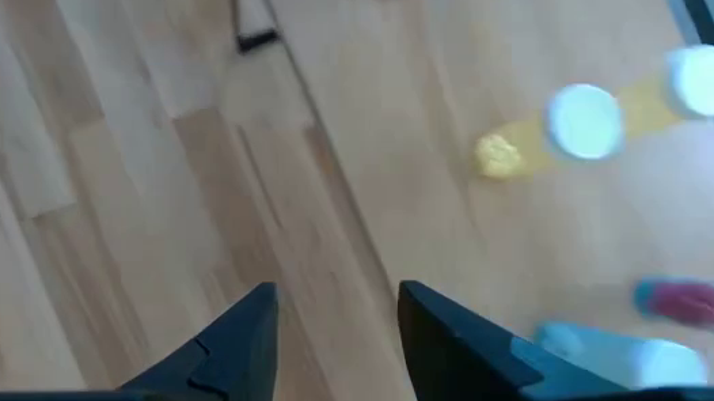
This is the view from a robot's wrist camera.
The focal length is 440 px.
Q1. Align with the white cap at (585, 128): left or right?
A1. right

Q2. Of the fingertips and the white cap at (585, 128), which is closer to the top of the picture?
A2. the white cap at (585, 128)

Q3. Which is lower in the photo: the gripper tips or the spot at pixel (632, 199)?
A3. the gripper tips

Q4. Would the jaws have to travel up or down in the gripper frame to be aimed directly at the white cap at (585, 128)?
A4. up

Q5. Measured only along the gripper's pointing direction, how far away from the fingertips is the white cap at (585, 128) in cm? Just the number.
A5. 5.9

